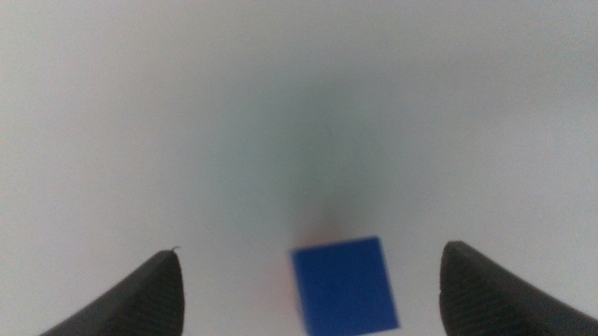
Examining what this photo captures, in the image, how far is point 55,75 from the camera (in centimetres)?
40.8

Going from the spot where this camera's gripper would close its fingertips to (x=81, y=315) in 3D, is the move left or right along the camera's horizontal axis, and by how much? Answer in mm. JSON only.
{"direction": "left", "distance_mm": 46}

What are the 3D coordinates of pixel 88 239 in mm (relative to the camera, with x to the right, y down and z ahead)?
(-188, 60, 371)

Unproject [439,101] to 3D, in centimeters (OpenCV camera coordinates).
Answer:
(13.6, -6.9, 42.2)

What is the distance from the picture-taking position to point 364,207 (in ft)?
1.283

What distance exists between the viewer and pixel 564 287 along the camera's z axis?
0.383m

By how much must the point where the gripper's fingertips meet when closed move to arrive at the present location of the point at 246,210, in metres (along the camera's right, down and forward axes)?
(-0.056, 0.008, 0.266)

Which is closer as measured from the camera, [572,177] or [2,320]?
[2,320]

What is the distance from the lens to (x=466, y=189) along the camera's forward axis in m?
0.400

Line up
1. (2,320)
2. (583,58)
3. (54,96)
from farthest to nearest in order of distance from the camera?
1. (583,58)
2. (54,96)
3. (2,320)

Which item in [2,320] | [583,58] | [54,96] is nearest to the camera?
[2,320]

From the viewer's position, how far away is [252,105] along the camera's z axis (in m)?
0.411

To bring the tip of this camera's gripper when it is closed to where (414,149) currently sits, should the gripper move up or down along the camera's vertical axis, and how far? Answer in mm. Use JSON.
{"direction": "up", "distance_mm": 48}

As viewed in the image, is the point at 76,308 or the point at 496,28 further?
the point at 496,28

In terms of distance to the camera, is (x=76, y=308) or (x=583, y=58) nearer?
(x=76, y=308)

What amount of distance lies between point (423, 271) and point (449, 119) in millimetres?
151

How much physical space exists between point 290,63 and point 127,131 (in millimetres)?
169

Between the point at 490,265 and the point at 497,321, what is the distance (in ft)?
0.048

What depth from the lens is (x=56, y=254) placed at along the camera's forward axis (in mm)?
367

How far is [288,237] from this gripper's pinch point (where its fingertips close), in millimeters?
265

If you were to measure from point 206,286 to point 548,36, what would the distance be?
42.6cm

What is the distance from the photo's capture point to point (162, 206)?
38.2cm

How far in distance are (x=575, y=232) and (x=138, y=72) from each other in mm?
441

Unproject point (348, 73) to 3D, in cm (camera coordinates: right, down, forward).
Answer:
(4.6, -9.8, 42.4)

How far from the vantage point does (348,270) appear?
24.6 centimetres

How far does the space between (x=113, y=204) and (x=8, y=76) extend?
168 mm

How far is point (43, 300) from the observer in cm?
35.9
